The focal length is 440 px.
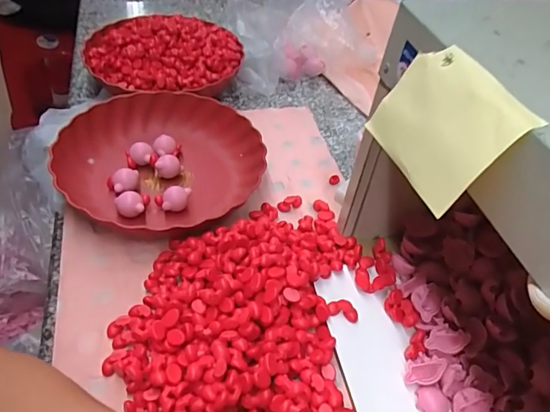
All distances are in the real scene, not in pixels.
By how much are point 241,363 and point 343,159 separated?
34.3 centimetres

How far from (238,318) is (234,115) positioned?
31.5 cm

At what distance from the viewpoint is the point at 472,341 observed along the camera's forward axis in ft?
1.28

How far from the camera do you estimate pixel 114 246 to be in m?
0.48

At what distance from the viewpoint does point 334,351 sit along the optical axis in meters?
0.41

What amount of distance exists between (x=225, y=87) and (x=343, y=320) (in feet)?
1.43

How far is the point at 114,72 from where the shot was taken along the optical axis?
65.8 centimetres

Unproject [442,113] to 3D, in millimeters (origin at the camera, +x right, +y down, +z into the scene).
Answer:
(99, -55, 259)

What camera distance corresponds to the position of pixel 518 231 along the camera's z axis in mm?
234

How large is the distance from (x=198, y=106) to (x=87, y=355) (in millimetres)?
362

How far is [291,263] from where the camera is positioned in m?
0.45

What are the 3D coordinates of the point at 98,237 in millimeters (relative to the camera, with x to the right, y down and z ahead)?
(-199, 35, 492)

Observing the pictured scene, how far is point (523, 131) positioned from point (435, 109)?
5.6cm

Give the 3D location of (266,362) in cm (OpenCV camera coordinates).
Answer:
(-0.7, 13.1, 36.5)

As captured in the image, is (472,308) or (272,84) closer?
(472,308)

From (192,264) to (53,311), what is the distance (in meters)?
0.14

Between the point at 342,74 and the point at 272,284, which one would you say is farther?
the point at 342,74

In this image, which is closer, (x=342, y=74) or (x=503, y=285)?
(x=503, y=285)

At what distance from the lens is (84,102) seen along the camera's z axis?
2.198 ft

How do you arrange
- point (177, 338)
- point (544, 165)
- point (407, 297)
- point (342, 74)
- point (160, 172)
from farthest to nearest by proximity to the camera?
point (342, 74) > point (160, 172) > point (407, 297) > point (177, 338) > point (544, 165)

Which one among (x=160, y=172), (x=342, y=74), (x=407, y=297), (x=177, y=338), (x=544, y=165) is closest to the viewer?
(x=544, y=165)

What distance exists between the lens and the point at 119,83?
0.65 metres

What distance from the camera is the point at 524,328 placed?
1.322 ft
